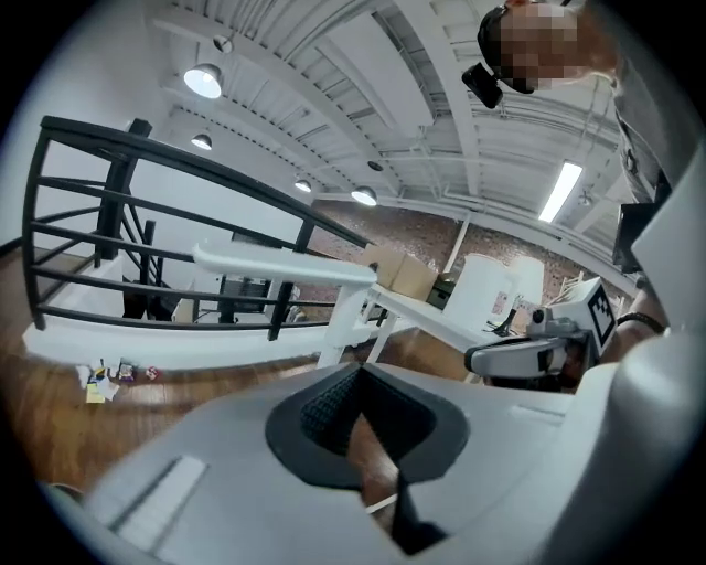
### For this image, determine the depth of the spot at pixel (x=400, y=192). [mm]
4013

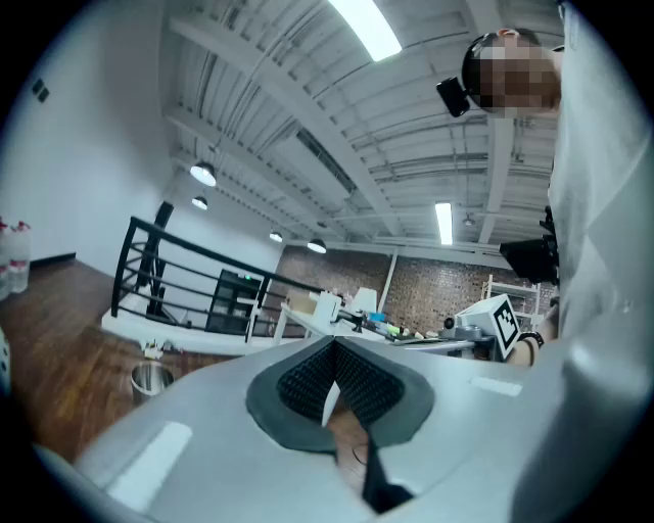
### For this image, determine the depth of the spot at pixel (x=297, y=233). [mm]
6728

